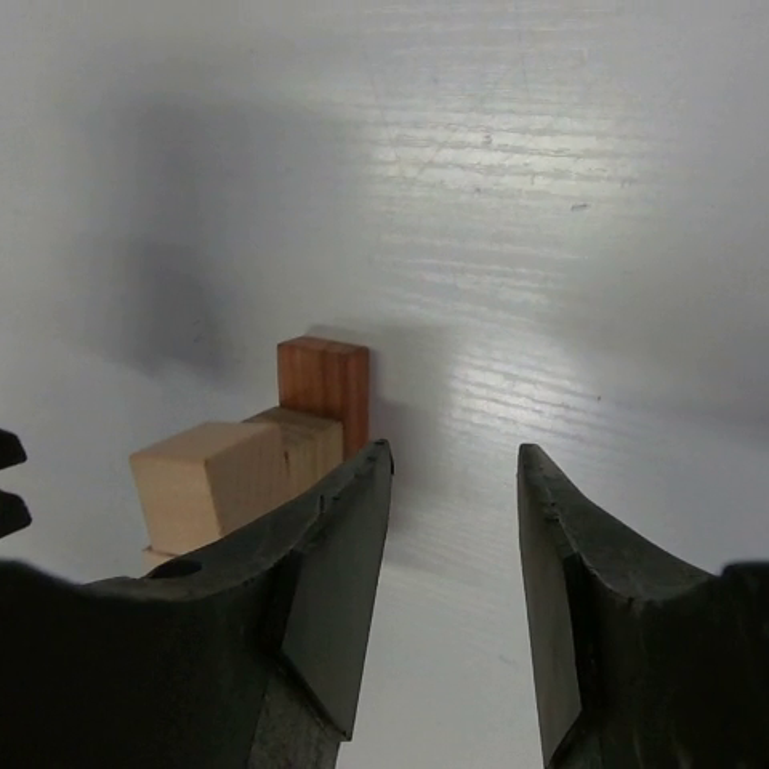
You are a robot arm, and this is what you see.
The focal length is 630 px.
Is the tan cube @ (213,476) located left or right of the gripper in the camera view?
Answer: left
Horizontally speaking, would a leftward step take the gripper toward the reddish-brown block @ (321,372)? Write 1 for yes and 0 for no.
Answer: 1
